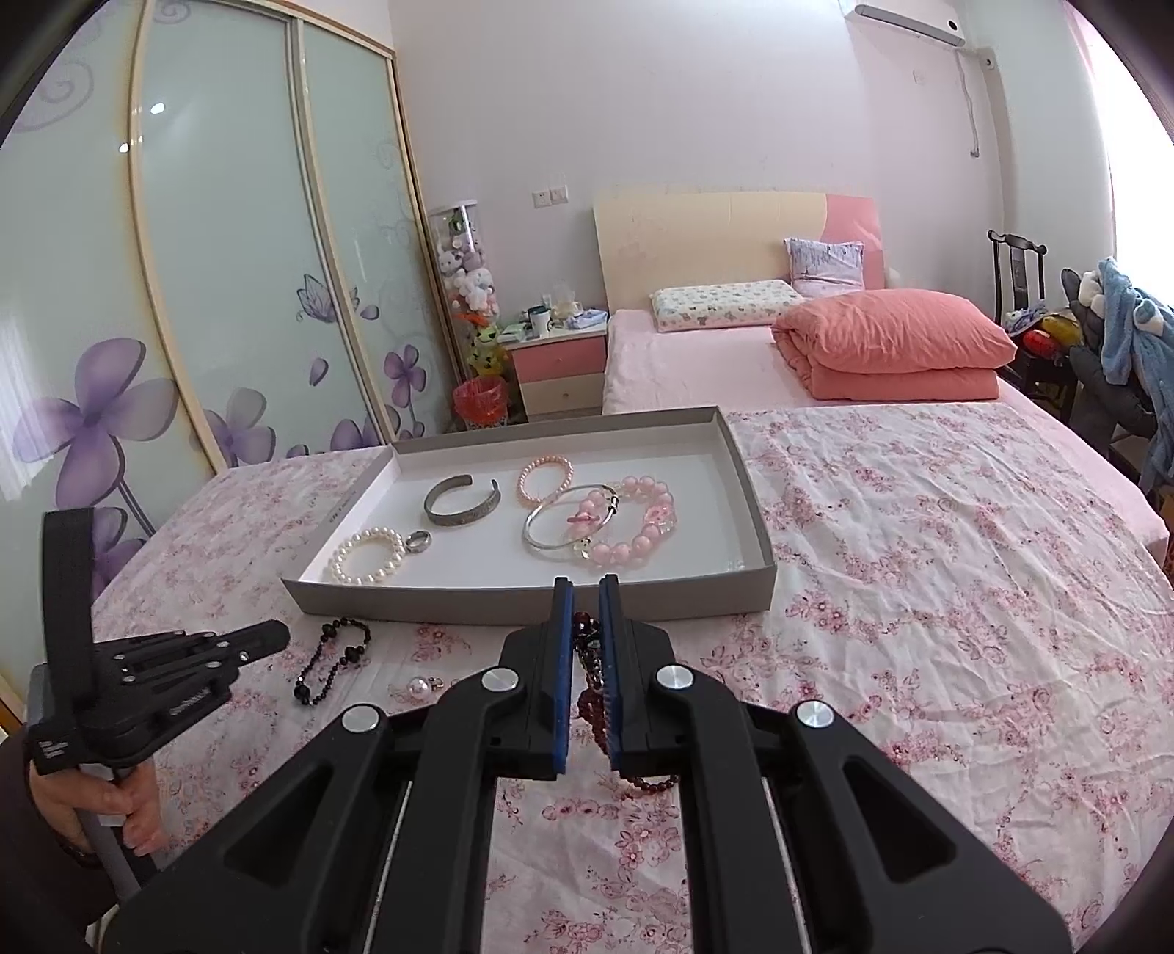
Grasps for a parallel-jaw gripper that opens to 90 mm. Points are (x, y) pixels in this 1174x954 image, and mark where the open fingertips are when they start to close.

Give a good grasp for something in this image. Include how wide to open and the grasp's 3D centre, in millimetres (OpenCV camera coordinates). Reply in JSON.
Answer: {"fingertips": [[417, 521], [510, 486]], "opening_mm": 86, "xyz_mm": [-103, 23, 372]}

